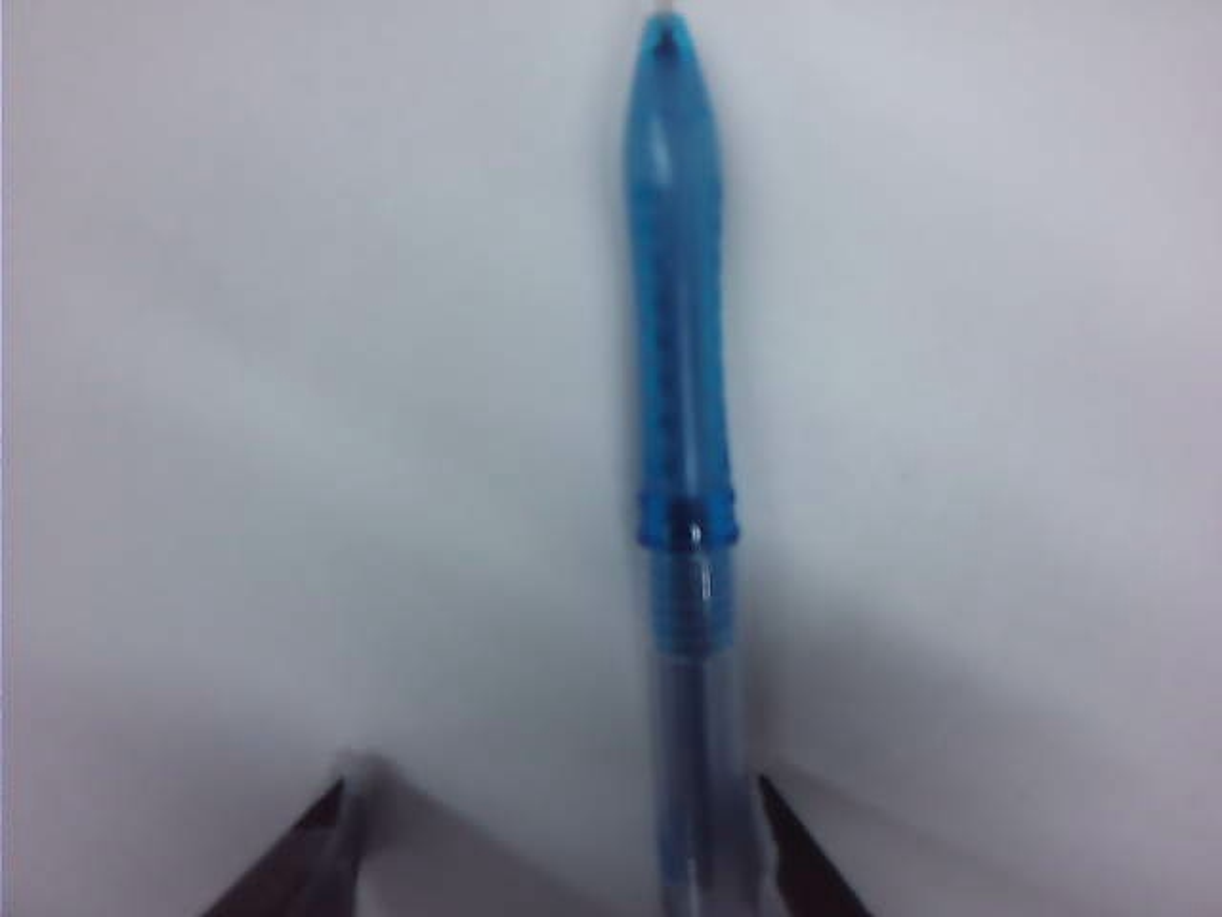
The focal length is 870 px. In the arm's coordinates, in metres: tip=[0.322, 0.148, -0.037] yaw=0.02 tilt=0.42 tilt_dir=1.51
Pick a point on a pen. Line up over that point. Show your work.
Pen: at (686, 480)
Going straight down, the gripper lands at: (546, 756)
Error right in the image ≈ 0.016 m
Error up in the image ≈ 0.035 m
Image right, in the arm's axes = (cos(yaw), sin(yaw)) = (cos(0.02), sin(0.02)) = (1.000, 0.020)
Image up, in the arm's axes = (-sin(yaw), cos(yaw)) = (-0.020, 1.000)
Move = error right * image right + error up * image up = 0.016 * (1.000, 0.020) + 0.035 * (-0.020, 1.000) = (0.015, 0.035) m
New position = tip + move = (0.322, 0.148) + (0.015, 0.035) = (0.337, 0.183) m
Length of the move = sqrt(0.015^2 + 0.035^2) = 0.038 m
Lined up already (within 0.02 m)? 0.038 >= 0.02, so no
